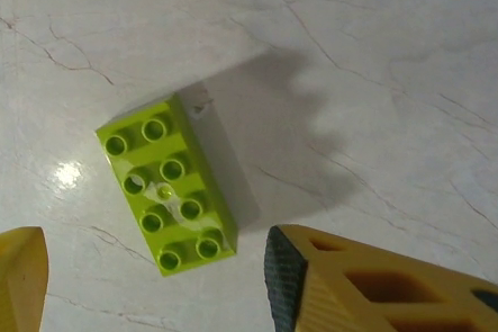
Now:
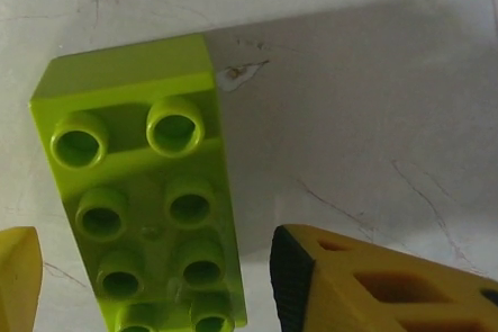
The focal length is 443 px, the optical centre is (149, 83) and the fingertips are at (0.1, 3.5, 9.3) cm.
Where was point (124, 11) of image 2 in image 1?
[137, 89]
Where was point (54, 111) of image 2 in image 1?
[105, 133]
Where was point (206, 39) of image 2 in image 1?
[176, 94]
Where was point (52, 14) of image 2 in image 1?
[106, 97]
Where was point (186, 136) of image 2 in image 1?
[161, 132]
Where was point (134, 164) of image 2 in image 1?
[143, 152]
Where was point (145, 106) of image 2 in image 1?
[141, 122]
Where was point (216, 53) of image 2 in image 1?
[184, 101]
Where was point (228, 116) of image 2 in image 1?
[201, 133]
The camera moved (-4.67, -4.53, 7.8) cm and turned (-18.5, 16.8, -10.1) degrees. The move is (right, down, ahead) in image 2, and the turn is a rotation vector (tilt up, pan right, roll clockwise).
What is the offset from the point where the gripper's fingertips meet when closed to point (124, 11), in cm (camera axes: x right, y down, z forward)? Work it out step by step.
In image 1: (137, 89)
Lens distortion: small
Corrected for the turn = (137, 89) rotated by (18.5, -16.8, 10.1) degrees = (10, -78)
Shift in x = 10 − 124 = -114 px
Pixels from centre = 10 − 149 = -139 px
Depth = (focal length × move right − pixels from centre × move ahead) ÷ shift = (443 × (-4.67) − (-139) × 7.8) ÷ (-114) = (-2068.81 − (-1084.2)) ÷ (-114) = -984.61 ÷ (-114) = 8.6 cm
Right of the camera = (x − centre x) × depth ÷ focal length = (124 − 149) × 8.6 ÷ 443 = -0.5 cm
Down from the camera = (y − centre y) × depth ÷ focal length = (11 − 83) × 8.6 ÷ 443 = -1.4 cm
From the fingertips = (right, down, depth) − fingertips = (-0.5, -1.4, 8.6) − (0.1, 3.5, 9.3) = (-0.6, -4.9, -0.7) cm
Would the fingertips close on that exact spot? no
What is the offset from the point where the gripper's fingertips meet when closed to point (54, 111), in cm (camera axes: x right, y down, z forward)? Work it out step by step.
In image 1: (105, 133)
Lens distortion: small
Corrected for the turn = (105, 133) rotated by (18.5, -16.8, 10.1) degrees = (-33, -36)
Shift in y = -36 − 111 = -147 px
Pixels from centre = -36 − 83 = -119 px
Depth = (focal length × move down − pixels from centre × move ahead) ÷ shift = (443 × (-4.53) − (-119) × 7.8) ÷ (-147) = (-2006.79 − (-928.2)) ÷ (-147) = -1078.59 ÷ (-147) = 7.3 cm
Right of the camera = (x − centre x) × depth ÷ focal length = (54 − 149) × 7.3 ÷ 443 = -1.6 cm
Down from the camera = (y − centre y) × depth ÷ focal length = (111 − 83) × 7.3 ÷ 443 = 0.5 cm
From the fingertips = (right, down, depth) − fingertips = (-1.6, 0.5, 7.3) − (0.1, 3.5, 9.3) = (-1.7, -3.0, -2.0) cm
Would the fingertips close on that exact spot? no
